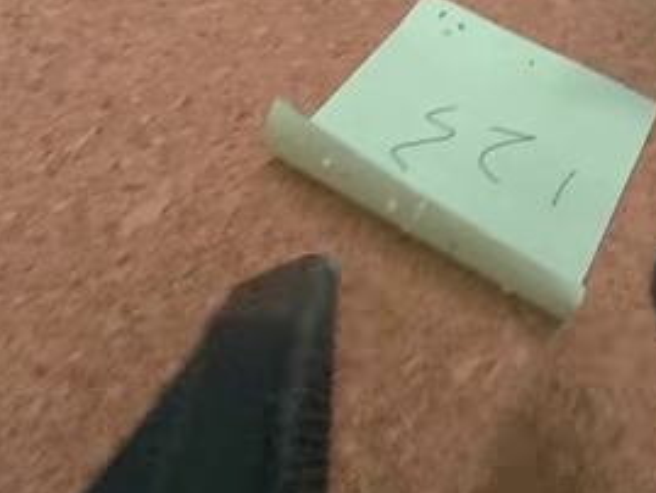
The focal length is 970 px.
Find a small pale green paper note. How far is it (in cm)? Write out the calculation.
Position in the image: (481, 147)
Opposite edges: (354, 73), (613, 214)
Apparent span = sqrt((613 - 354)^2 + (214 - 73)^2) = 295 px
Real span ≈ 5.0 cm
Distance = focal length * real span / apparent span = 970 * 5.0 / 295 = 16.4 cm
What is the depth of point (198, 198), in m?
0.14
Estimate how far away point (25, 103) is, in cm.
14.4
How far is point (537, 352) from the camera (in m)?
0.13
